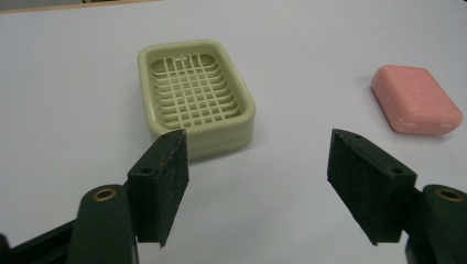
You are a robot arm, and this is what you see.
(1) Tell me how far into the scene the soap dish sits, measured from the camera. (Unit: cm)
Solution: roughly 22.6 cm
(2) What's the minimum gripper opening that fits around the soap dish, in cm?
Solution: roughly 8.2 cm
